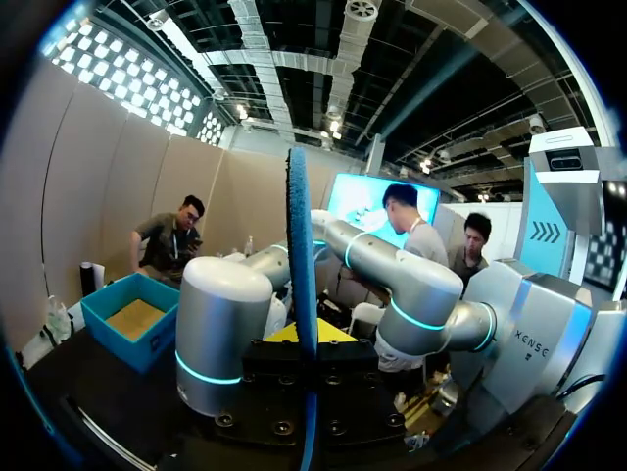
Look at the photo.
Question: Give the depth of the spot at [324, 62] relative to the camera.
Options: 267 cm | 153 cm | 88 cm | 465 cm
Answer: 267 cm

Question: Is the spot at [451, 178] nearer than 900 cm to the camera or not?
Options: Yes | No
Answer: Yes

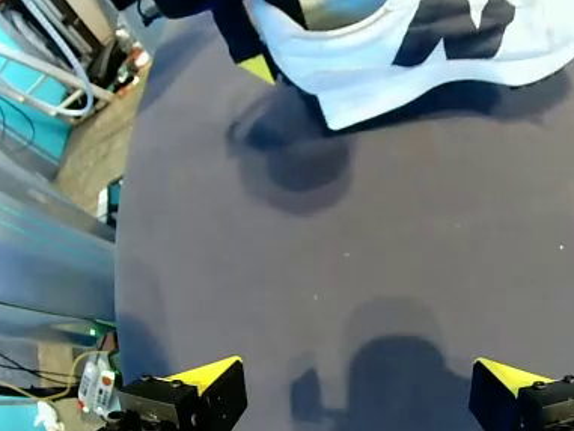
Question: Give the depth of the dark counter seen at [428, 225] relative to the camera.
Options: 5 cm | 21 cm | 10 cm | 2 cm
Answer: 21 cm

Question: Is the spot at [202, 345] nearer than 10 cm to the camera or not?
Options: Yes | No
Answer: No

